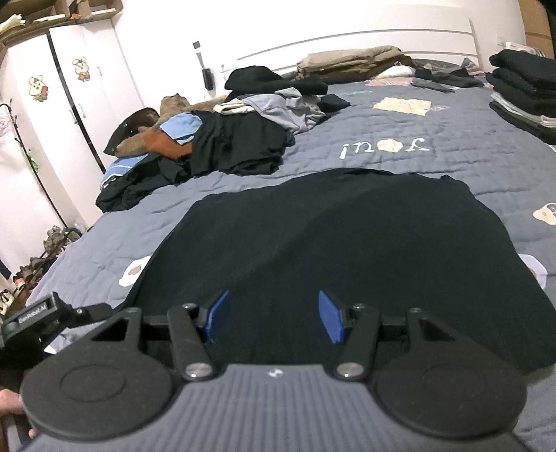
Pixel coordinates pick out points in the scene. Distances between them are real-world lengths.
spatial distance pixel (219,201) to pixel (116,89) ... 2294 mm.
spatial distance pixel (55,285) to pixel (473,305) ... 762 mm.
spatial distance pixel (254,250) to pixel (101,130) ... 2170 mm.
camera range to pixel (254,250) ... 312 mm.
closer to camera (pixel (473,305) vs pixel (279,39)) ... Pixel (473,305).
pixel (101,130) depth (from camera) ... 1687 mm.
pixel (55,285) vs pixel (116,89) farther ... Pixel (116,89).
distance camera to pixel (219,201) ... 431 mm.
